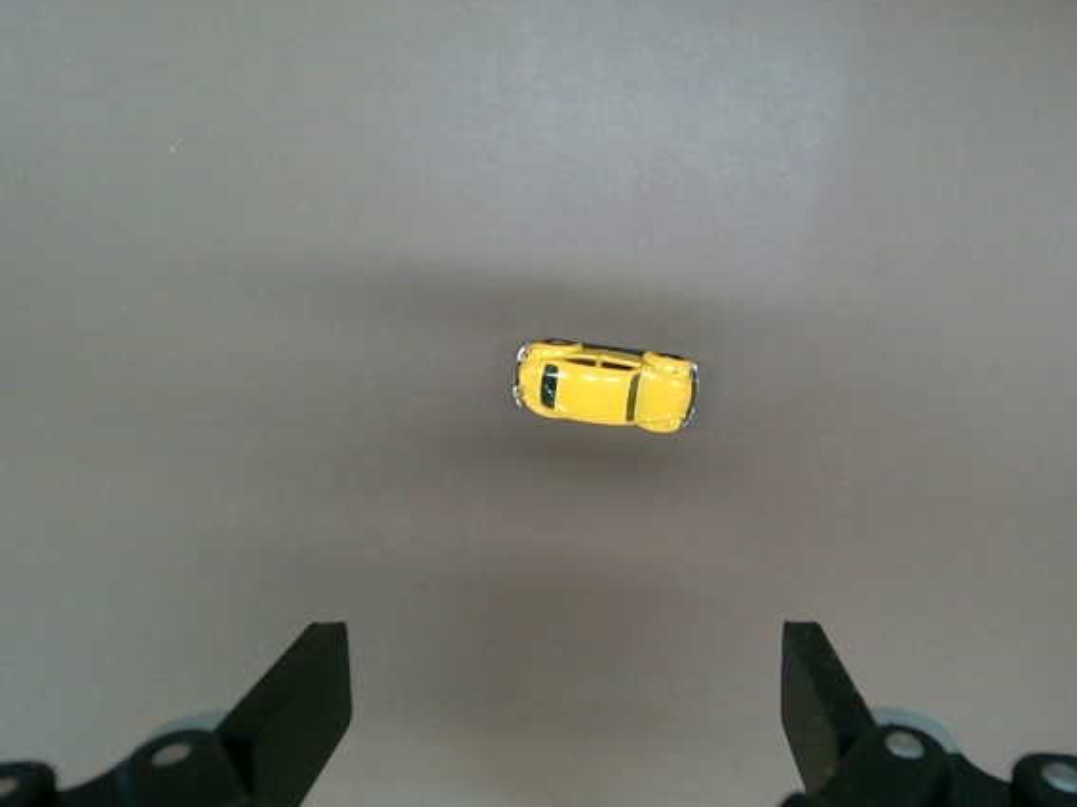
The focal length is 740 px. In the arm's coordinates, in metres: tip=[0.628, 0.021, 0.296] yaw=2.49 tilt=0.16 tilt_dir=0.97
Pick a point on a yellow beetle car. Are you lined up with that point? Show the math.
Yellow beetle car: pixel (593, 384)
Spot straight below the gripper: (592, 343)
Error right in the picture ≈ 0.000 m
Error up in the picture ≈ -0.018 m
Picture right, in the arm's axes = (cos(yaw), sin(yaw)) = (cos(2.49), sin(2.49)) = (-0.795, 0.606)
Picture up, in the arm's axes = (-sin(yaw), cos(yaw)) = (-0.606, -0.795)
Move = error right · picture right + error up · picture up = 0.000 · (-0.795, 0.606) + (-0.018) · (-0.606, -0.795) = (0.011, 0.014) m
Goal = tip + move = (0.628, 0.021) + (0.011, 0.014) = (0.639, 0.035) m
Distance to move = √(0.011² + 0.014²) = 0.018 m
Lined up (within 0.02 m)? 0.018 < 0.02, so yes
